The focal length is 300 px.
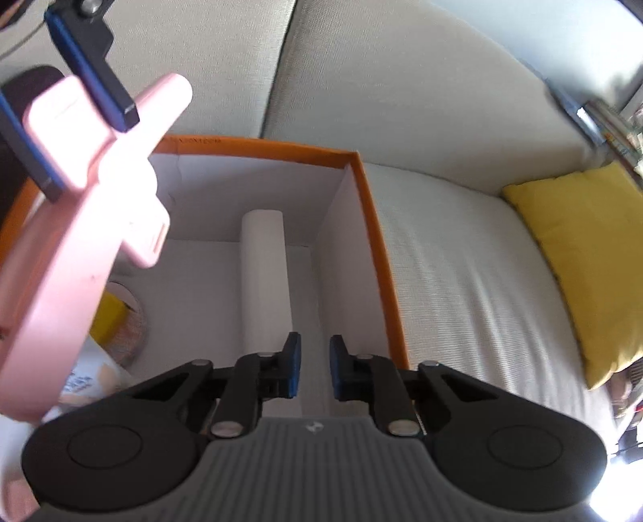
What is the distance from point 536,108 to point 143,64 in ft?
2.195

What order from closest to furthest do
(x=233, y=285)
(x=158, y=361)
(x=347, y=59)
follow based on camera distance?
(x=158, y=361), (x=233, y=285), (x=347, y=59)

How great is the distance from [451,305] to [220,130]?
41.7 centimetres

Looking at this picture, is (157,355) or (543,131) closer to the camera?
(157,355)

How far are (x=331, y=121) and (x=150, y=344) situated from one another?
1.293 ft

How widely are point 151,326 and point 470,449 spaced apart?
242 millimetres

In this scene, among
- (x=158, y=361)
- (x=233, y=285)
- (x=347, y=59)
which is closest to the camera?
(x=158, y=361)

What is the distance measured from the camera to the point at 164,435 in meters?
0.050

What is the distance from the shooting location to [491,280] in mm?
385

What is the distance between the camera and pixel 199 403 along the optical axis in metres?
0.070

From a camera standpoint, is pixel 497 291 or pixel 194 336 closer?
pixel 194 336

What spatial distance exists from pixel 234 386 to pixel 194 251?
21.8cm

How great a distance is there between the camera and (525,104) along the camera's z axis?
0.382 metres

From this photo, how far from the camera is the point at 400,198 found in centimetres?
41.7

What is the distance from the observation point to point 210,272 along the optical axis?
0.259m

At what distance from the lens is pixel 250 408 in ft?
0.209

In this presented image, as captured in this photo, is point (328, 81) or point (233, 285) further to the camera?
point (328, 81)

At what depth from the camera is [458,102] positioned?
39.2 centimetres

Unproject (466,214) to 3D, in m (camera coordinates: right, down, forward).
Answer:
(0.249, -0.096, 0.456)

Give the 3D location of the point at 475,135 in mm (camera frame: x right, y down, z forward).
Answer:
(283, -247, 447)

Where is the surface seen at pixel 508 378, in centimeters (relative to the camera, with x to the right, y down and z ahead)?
(23.6, 13.4, 30.2)

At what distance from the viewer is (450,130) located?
1.446 ft

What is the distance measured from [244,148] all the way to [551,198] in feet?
2.219
